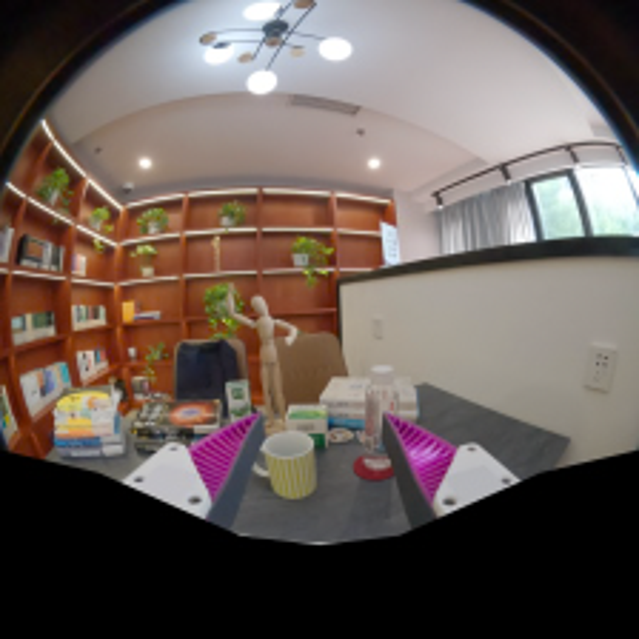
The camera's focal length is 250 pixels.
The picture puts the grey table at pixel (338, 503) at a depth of 0.3 metres.
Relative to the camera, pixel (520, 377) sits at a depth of 0.4 metres.
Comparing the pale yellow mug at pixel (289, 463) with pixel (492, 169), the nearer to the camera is the pale yellow mug at pixel (289, 463).
